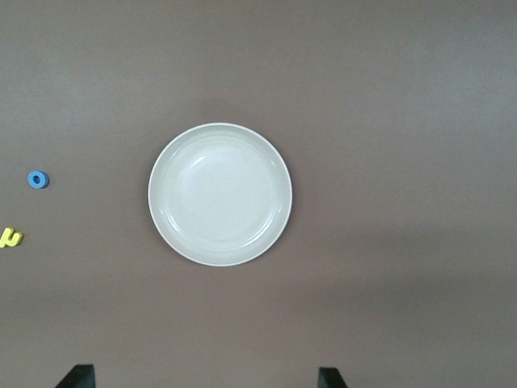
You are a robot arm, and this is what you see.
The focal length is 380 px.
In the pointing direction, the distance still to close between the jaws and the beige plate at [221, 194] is 391 mm.
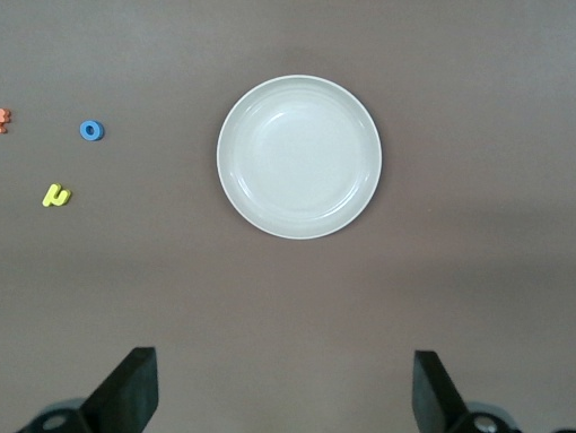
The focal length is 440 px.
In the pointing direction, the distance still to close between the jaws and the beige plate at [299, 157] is 393 mm.
